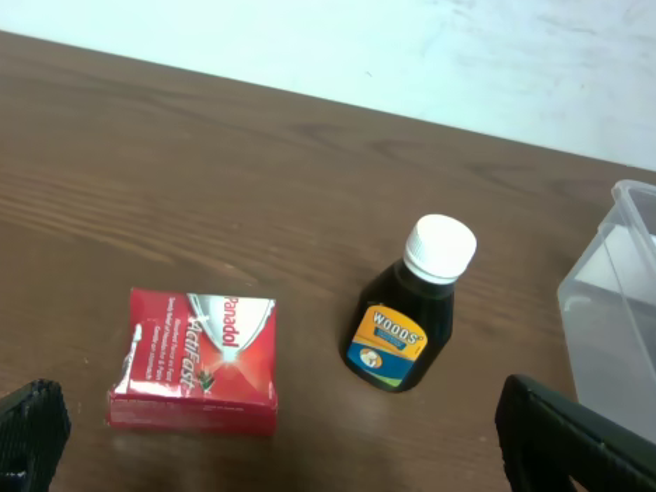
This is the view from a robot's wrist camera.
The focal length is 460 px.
To move the white cap at column 440, row 248 toward the frame edge it is already nearest, should the wrist yaw right or left?
Left

Which direction, left or right, would you tug the red box at column 198, row 359 to get it farther from the middle of the image?
Left

Which half of the photo could you skip when looking for the white cap at column 440, row 248, right or left?
Left

